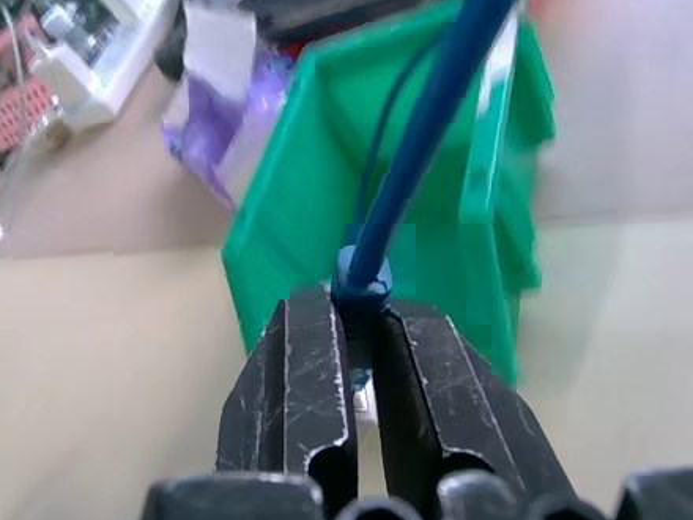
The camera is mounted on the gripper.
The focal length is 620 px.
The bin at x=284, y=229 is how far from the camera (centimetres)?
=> Depth: 29.2 cm.
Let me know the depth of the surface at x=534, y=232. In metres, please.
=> The surface at x=534, y=232 sits about 0.278 m away.
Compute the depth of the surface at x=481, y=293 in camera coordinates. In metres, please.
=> The camera is 0.221 m from the surface at x=481, y=293.
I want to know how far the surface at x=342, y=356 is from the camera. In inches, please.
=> It's 2.8 in away.
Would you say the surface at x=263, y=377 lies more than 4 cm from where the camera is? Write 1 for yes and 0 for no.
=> 1
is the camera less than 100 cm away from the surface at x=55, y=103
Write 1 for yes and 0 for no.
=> 1
